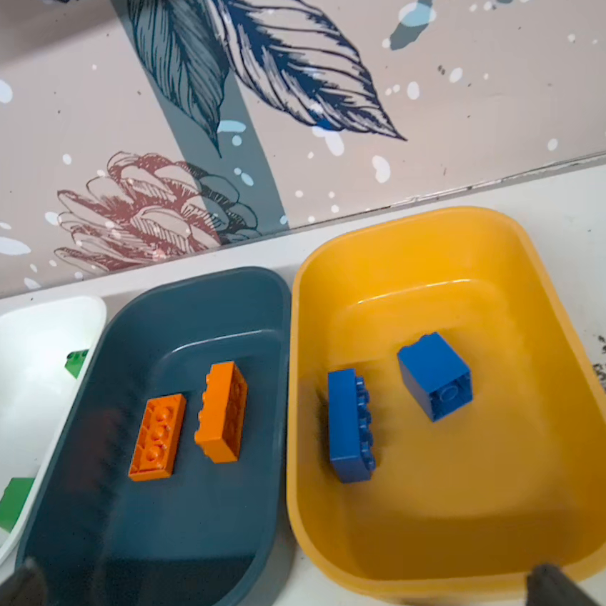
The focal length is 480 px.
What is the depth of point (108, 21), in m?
0.436
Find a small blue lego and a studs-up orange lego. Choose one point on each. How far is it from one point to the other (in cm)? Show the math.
Small blue lego: at (434, 366), depth ≈ 31.2 cm
Studs-up orange lego: at (157, 441), depth ≈ 37.2 cm
Offset in the image plane ≈ 20.5 cm
Depth offset = 37.2 − 31.2 = 6.0 cm
Total distance = √(offset in the image plane² + depth offset²) = √(20.5² + 6.0²) = 21.4 cm
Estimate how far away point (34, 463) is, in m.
0.416
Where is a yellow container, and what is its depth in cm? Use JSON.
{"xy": [500, 489], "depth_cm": 28.3}
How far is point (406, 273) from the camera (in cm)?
39.2
